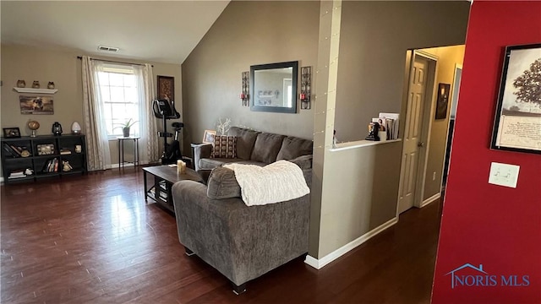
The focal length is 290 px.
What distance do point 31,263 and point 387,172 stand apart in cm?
353

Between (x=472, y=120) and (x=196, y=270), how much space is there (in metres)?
2.28

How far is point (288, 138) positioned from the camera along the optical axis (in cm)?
459

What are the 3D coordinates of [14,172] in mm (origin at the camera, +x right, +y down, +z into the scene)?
(-4362, 353, 5027)

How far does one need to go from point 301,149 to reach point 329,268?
1979mm

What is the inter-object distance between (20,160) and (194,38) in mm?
3887

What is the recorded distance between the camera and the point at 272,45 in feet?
15.9

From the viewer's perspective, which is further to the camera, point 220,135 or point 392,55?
point 220,135

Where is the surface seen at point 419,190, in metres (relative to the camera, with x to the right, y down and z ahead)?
(2.04, 0.53, 4.03)

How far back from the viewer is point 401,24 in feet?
10.7

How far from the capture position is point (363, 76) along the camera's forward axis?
3645 millimetres

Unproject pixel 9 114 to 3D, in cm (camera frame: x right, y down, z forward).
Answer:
(-446, -64, 504)

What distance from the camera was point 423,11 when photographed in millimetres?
3074

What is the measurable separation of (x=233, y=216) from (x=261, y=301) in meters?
0.67

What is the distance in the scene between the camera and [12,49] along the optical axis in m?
4.97

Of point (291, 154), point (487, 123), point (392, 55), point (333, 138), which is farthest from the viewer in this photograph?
point (291, 154)

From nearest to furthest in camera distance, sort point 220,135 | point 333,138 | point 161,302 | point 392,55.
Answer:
1. point 161,302
2. point 333,138
3. point 392,55
4. point 220,135

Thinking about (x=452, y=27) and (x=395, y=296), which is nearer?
(x=395, y=296)

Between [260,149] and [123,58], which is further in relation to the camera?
[123,58]

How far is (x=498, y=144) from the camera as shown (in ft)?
5.05

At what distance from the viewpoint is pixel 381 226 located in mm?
3334

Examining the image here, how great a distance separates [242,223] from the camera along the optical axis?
2086 mm

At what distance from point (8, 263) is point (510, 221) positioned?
371 cm
